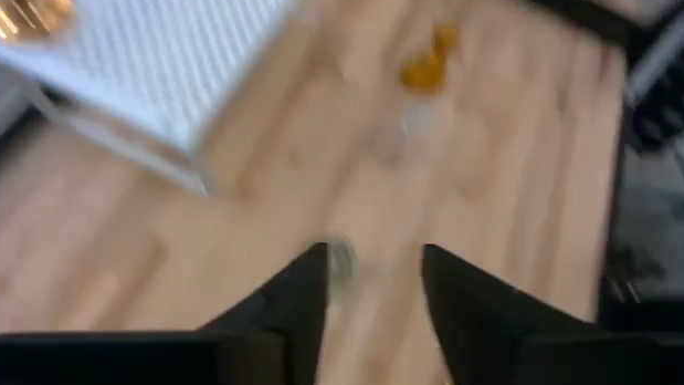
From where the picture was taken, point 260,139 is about 46.0 centimetres away.
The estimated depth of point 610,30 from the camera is 65.3 centimetres.
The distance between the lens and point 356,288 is 42.2 centimetres.
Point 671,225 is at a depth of 160.8 centimetres.
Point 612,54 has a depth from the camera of 64.4 centimetres.
